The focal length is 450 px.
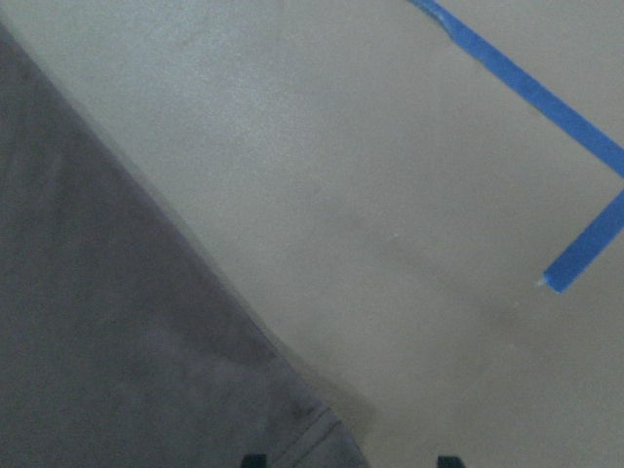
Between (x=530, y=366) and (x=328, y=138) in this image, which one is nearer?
(x=530, y=366)

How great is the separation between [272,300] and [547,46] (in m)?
0.167

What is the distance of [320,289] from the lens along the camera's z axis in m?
0.189

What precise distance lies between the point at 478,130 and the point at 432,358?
3.93 inches

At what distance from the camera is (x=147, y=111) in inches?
8.52

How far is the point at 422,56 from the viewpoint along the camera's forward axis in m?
0.208

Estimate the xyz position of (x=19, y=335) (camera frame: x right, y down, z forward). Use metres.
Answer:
(-0.129, 0.045, 0.197)

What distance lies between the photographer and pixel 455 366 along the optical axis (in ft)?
0.580

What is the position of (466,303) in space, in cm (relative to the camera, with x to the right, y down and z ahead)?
(6.2, 2.9, 18.2)

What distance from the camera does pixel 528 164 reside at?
0.192 m

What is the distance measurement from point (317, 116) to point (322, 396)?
122 millimetres

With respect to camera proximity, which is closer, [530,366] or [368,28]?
[530,366]

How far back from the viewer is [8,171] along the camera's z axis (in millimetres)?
216

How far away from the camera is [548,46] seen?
20.2 centimetres

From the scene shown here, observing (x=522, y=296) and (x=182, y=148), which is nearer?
(x=522, y=296)

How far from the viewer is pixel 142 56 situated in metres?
0.224

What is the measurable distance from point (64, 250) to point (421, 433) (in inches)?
6.76

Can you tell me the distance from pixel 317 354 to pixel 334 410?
0.023 m

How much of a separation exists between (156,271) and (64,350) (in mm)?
51

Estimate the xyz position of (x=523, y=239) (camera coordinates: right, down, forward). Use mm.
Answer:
(86, 3, 185)

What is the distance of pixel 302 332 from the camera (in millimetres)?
186
